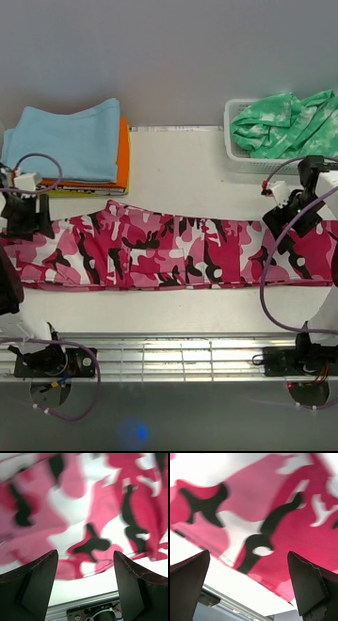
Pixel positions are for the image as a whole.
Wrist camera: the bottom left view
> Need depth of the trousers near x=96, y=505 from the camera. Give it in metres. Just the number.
0.19
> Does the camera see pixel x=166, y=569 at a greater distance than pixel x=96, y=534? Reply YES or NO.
YES
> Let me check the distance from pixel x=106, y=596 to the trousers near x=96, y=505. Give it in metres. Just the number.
0.28
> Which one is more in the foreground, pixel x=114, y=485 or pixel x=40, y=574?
pixel x=40, y=574
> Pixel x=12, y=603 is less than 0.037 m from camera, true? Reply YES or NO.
NO
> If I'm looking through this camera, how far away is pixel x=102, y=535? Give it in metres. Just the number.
0.23
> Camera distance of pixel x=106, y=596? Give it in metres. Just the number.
0.37
